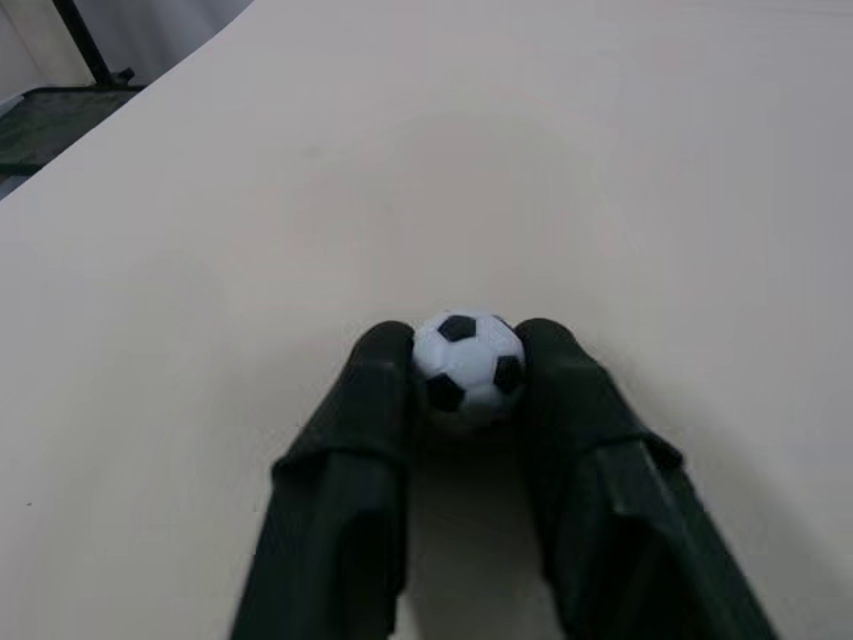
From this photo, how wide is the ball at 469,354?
It's about 1.6 centimeters across.
